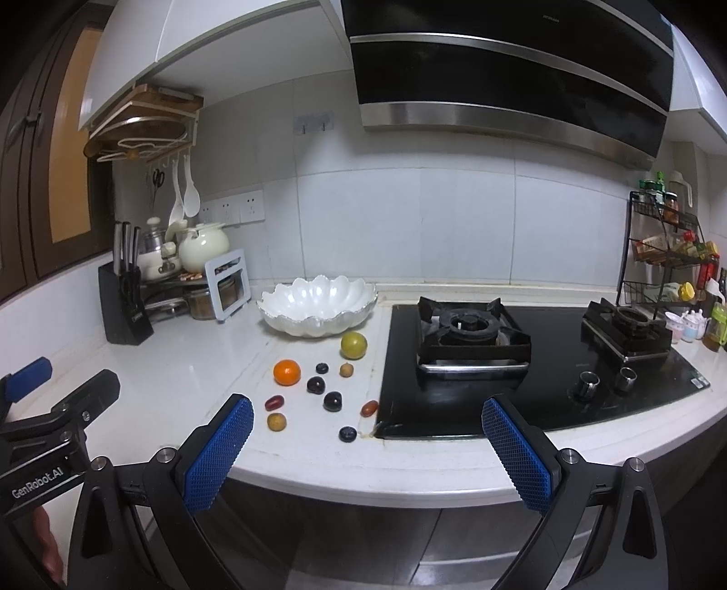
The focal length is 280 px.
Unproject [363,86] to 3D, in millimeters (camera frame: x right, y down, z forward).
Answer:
(-9, -485, 458)

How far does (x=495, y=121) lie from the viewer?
0.474 meters

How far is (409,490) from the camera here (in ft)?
0.837

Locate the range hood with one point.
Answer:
(509, 73)

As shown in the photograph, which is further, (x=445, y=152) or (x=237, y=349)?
(x=445, y=152)

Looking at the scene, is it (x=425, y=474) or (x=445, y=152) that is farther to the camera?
(x=445, y=152)

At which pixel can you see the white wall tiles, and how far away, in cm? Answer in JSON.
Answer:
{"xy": [455, 227], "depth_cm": 68.9}

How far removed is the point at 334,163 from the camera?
0.661m

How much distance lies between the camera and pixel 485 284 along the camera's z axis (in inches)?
28.82

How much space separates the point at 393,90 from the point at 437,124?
12.7 centimetres

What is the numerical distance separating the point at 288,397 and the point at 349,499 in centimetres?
19.4

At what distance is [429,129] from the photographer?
1.879 feet

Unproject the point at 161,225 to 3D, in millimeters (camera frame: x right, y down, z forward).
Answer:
(-658, -275, 689)

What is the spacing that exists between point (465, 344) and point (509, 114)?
0.522 meters

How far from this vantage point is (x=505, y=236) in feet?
2.216

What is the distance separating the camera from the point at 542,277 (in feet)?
2.303

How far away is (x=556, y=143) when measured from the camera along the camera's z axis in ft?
1.671

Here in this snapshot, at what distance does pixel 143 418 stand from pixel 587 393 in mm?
718

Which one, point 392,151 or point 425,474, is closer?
point 425,474
